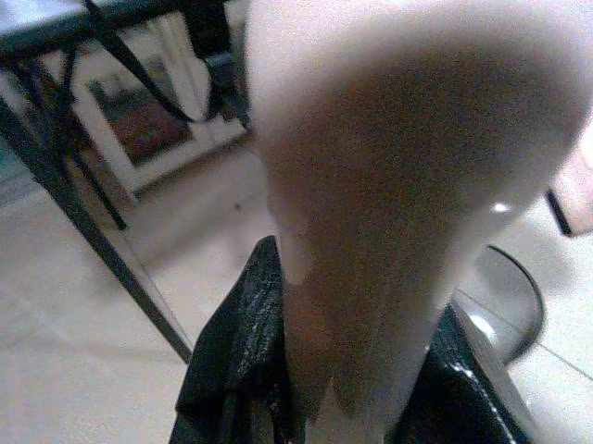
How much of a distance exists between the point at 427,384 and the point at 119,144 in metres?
1.129

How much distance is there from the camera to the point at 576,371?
2.123ft

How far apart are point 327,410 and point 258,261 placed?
0.093 feet

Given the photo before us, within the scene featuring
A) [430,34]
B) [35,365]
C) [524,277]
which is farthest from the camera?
[35,365]

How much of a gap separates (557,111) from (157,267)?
3.163 ft

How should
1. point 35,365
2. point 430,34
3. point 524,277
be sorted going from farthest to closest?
1. point 35,365
2. point 524,277
3. point 430,34

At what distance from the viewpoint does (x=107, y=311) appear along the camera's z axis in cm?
89.4

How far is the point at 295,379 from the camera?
0.062 metres

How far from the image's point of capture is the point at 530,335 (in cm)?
58.5

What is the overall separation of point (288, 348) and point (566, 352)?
798 millimetres

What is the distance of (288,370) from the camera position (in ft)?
0.206

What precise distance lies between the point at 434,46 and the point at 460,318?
4.3 cm

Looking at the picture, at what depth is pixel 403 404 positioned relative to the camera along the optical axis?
61 mm

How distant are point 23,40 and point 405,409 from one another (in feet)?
1.447

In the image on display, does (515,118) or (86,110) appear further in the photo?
(86,110)

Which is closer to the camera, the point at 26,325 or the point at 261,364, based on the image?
the point at 261,364

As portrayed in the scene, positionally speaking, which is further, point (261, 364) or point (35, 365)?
point (35, 365)

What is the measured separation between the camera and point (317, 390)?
60mm

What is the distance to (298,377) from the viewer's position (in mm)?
62

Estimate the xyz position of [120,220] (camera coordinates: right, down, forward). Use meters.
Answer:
(-0.496, -0.006, 1.055)

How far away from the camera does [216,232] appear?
3.179 feet

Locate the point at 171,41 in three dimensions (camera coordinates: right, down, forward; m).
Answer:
(-0.319, -0.458, 0.948)

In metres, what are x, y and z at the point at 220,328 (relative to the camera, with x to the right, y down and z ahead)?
(-0.013, 0.017, 0.063)
